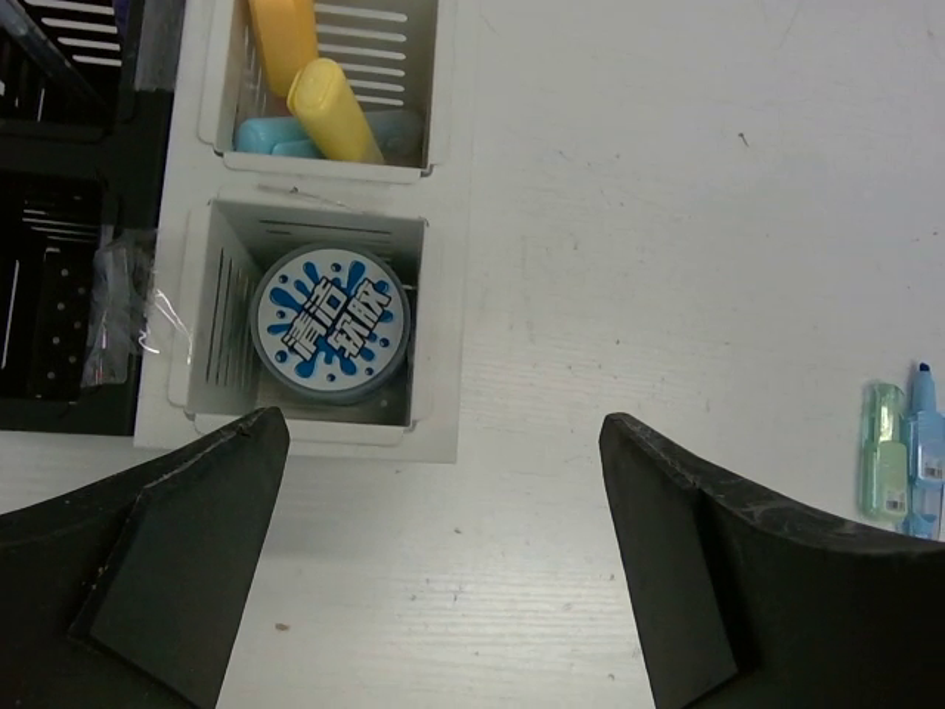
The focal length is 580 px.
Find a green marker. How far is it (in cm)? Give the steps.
Position in the image: (883, 502)
Edge pixels: (863, 453), (907, 453)
Apparent span = 907 - 863 = 44 px
True span ~ 2.5 cm
Depth = focal length * true span / apparent span = 580 * 2.5 / 44 = 33.0 cm
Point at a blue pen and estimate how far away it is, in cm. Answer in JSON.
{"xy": [926, 424], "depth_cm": 36.1}
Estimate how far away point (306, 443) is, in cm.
19.5
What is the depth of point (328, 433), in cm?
19.6
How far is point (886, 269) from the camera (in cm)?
38.3
